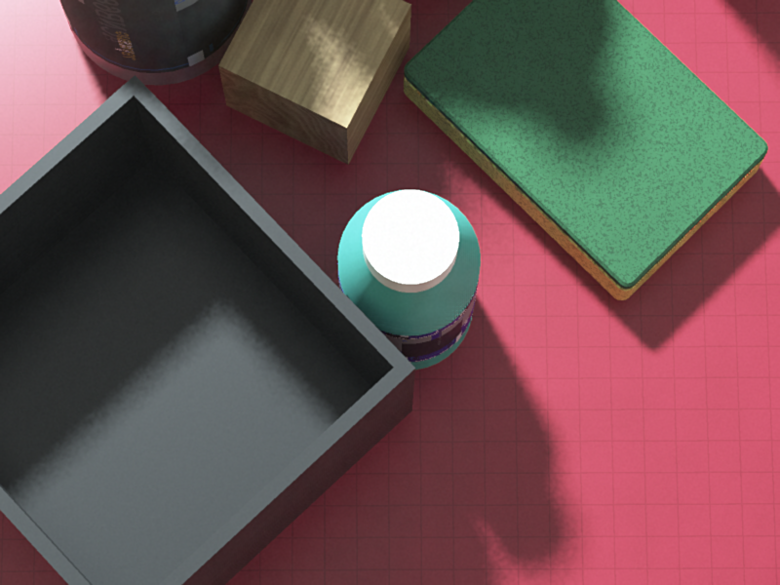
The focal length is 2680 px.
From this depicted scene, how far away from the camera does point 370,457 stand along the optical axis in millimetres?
922

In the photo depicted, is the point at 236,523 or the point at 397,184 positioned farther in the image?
the point at 397,184

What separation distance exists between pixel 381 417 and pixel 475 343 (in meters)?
0.065

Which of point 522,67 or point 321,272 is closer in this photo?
point 321,272

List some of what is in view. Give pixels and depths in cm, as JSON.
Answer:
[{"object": "bottle", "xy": [412, 272], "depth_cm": 82.9}, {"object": "block", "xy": [316, 67], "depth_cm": 90.1}]

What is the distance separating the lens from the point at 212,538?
32.85 inches

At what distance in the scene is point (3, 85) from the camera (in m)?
0.949

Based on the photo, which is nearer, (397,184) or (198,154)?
(198,154)

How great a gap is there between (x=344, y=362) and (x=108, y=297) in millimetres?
85

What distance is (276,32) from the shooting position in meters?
0.903

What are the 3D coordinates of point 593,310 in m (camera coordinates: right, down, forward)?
(0.071, 0.006, 0.933)

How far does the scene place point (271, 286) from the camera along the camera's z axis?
0.931 m

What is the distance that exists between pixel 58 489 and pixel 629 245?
8.35 inches

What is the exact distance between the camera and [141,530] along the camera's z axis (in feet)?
2.997

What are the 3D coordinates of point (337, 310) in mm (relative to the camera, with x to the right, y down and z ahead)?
(-17, 6, 853)

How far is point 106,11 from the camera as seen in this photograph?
0.872 m

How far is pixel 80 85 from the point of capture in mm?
950

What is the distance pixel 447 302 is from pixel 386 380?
3.2 centimetres
